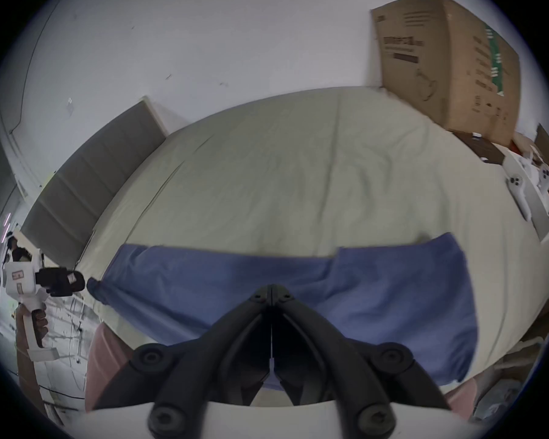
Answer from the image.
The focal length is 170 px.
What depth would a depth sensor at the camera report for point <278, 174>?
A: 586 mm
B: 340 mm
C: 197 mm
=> B
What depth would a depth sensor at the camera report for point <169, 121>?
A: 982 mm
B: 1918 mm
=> A
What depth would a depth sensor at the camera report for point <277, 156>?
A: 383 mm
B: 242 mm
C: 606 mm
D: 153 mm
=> A
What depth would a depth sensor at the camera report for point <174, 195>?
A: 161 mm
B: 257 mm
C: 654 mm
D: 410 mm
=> D
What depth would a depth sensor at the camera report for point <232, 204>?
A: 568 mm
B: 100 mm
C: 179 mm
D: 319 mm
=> D
